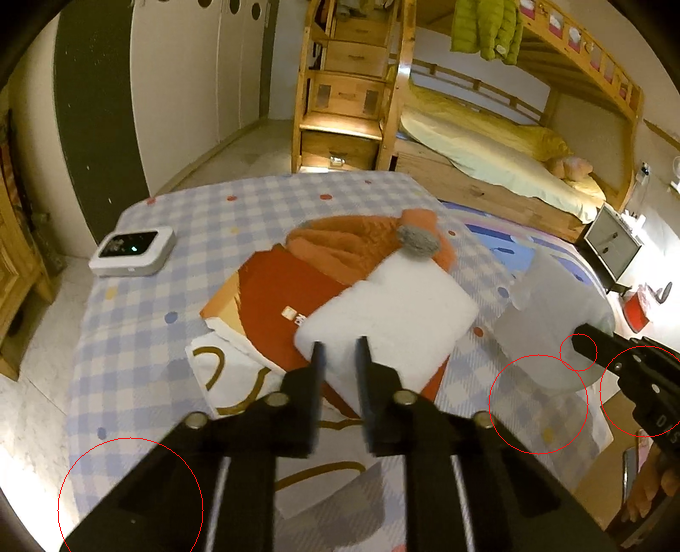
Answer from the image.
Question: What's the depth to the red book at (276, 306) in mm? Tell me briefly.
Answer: Close to 163 millimeters.

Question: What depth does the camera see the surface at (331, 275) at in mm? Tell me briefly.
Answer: Looks like 187 millimeters.

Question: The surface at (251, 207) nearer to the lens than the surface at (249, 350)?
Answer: no

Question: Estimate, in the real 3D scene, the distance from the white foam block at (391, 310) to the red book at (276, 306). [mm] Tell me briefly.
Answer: I get 72 millimeters.

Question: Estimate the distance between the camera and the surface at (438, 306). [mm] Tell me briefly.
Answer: Maybe 144 millimeters.

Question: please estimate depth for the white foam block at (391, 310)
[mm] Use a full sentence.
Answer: The camera is 138 millimeters from the white foam block at (391, 310).

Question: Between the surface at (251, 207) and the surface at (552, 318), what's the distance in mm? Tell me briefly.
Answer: That's roughly 296 millimeters.

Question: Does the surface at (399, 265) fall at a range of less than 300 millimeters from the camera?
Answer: yes

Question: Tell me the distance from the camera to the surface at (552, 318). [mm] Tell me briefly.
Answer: The camera is 124 millimeters from the surface at (552, 318).

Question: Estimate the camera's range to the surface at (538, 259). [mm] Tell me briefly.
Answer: Depth: 131 millimeters.

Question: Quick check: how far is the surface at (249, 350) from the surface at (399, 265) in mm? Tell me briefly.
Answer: Close to 102 millimeters.

